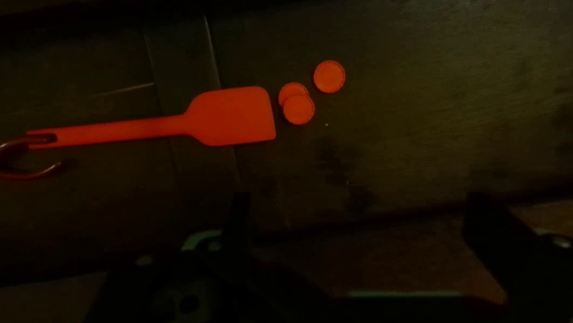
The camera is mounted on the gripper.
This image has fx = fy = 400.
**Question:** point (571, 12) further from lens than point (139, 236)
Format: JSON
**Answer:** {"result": false}

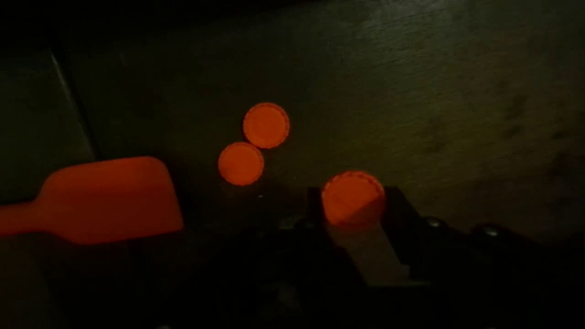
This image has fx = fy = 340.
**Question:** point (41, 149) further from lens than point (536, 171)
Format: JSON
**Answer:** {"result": false}

